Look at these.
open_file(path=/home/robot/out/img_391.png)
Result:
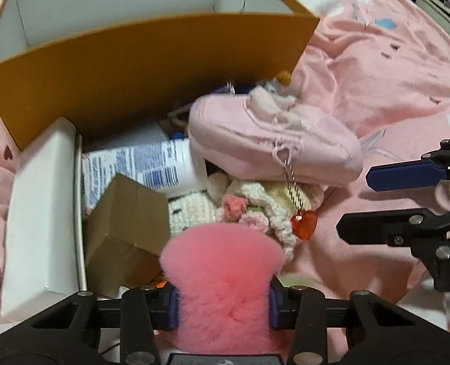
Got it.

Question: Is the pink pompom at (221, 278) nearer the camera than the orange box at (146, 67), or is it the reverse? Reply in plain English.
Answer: Depth-wise, of the pink pompom at (221, 278) and the orange box at (146, 67), the nearer is the pink pompom.

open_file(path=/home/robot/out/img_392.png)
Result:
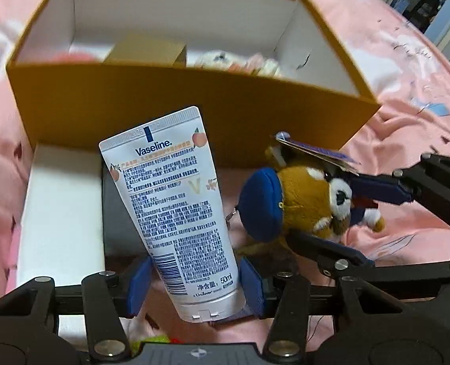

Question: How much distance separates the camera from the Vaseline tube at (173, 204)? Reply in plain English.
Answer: The distance between the lens and the Vaseline tube at (173, 204) is 13.3 cm.

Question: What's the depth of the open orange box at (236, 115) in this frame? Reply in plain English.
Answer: The camera is separated from the open orange box at (236, 115) by 22.3 cm.

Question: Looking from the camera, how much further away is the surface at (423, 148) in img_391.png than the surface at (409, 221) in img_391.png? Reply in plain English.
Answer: Compared with the surface at (409, 221) in img_391.png, the surface at (423, 148) in img_391.png is farther from the lens by 10.2 cm.

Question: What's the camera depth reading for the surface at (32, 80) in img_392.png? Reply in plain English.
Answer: The camera is separated from the surface at (32, 80) in img_392.png by 15.6 cm.

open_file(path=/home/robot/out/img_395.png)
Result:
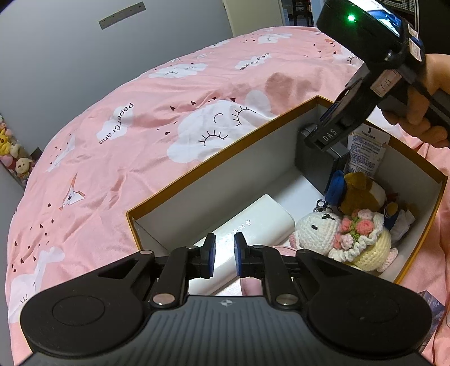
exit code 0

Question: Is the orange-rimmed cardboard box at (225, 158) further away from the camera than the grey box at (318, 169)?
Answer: No.

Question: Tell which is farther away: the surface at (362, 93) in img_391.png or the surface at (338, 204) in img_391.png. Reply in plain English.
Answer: In terms of distance to the camera, between the surface at (362, 93) in img_391.png and the surface at (338, 204) in img_391.png the larger belongs to the surface at (362, 93) in img_391.png.

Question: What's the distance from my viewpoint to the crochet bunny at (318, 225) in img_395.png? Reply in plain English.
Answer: The camera depth at the crochet bunny at (318, 225) in img_395.png is 21.5 cm.

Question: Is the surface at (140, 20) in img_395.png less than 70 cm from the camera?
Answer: No.

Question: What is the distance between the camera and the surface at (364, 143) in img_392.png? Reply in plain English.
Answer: From where the picture was taken, the surface at (364, 143) in img_392.png is about 32.7 cm away.

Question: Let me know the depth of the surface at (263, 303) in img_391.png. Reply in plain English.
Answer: From the lens, the surface at (263, 303) in img_391.png is about 11.1 cm away.

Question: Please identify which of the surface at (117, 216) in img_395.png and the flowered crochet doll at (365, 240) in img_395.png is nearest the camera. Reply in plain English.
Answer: Measured from the camera, the closer of the surface at (117, 216) in img_395.png and the flowered crochet doll at (365, 240) in img_395.png is the flowered crochet doll at (365, 240) in img_395.png.

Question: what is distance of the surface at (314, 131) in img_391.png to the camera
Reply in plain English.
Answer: The camera sees the surface at (314, 131) in img_391.png at a depth of 19.2 cm.

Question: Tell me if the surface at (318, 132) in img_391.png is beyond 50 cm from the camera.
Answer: No.

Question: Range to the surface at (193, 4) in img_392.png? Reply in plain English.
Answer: The surface at (193, 4) in img_392.png sits 33.2 cm from the camera.

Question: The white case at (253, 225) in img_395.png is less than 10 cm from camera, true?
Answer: No.

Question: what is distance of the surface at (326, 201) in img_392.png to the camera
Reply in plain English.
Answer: The distance from the camera to the surface at (326, 201) in img_392.png is 17.8 cm.

